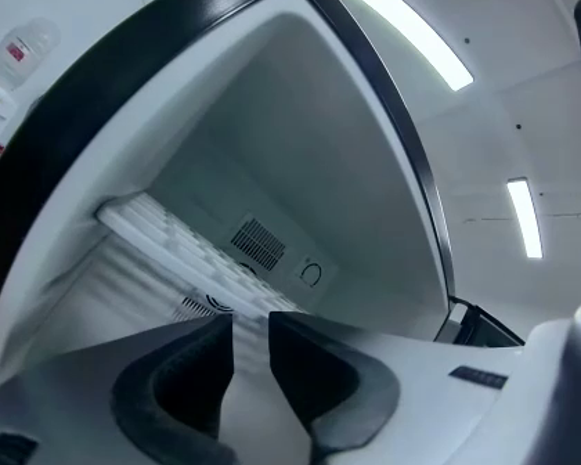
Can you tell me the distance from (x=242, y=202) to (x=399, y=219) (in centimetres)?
19.1

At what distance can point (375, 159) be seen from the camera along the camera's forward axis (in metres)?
0.119

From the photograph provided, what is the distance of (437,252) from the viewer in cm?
17.3

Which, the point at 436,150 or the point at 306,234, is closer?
the point at 306,234

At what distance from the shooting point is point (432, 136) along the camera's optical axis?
2.542 metres

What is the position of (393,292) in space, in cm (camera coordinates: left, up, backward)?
(-16.4, -9.6, -32.3)

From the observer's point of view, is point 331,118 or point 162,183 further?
point 162,183

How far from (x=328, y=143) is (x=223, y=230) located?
18.9cm

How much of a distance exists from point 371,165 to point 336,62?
0.065m

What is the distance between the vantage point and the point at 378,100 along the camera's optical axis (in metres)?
0.092

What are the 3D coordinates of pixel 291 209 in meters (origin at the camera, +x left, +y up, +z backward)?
(-0.001, 0.032, -0.296)

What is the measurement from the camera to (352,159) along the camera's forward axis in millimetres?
132

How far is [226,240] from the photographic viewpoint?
27.5 cm

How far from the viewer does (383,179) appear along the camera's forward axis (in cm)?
13.0

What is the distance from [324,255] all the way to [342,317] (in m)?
0.114

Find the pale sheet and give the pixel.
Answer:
(256, 421)

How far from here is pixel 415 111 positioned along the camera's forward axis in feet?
7.826

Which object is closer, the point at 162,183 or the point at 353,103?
the point at 353,103
